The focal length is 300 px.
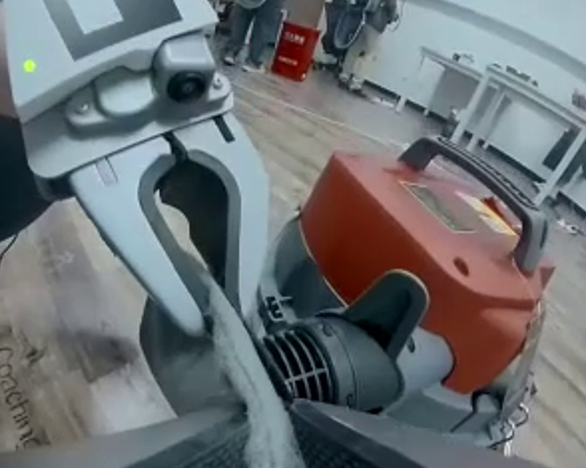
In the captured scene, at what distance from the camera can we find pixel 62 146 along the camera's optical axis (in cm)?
10.3

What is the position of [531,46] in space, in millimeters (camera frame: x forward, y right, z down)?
(2777, 2852, -2293)

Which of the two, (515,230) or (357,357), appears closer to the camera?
(357,357)

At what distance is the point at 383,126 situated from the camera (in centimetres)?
235.8

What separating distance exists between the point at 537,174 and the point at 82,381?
4.38 metres

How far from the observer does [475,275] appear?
0.16 meters

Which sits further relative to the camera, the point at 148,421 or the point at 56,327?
the point at 56,327

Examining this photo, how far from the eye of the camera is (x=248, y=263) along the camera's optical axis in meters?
0.13

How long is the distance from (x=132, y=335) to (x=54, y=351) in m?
0.14

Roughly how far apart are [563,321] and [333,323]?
1.40m

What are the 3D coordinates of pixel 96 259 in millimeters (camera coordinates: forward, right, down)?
(583, -428, 52)

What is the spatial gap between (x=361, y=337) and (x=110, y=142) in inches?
5.92

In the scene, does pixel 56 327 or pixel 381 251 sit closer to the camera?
pixel 381 251

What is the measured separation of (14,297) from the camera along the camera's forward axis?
17.57 inches

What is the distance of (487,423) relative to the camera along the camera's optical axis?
184 mm

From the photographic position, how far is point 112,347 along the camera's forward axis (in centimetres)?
45.0

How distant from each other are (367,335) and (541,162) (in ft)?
13.85

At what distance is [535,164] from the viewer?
3.07 meters

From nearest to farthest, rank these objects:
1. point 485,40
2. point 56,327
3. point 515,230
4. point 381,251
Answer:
point 381,251 < point 515,230 < point 56,327 < point 485,40

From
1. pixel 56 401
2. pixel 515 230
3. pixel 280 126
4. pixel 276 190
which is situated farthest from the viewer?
pixel 280 126

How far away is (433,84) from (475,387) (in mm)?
4566

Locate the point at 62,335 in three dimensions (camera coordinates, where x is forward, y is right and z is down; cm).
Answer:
(43.2, -40.6, 17.4)

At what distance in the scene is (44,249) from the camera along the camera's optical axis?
1.816ft
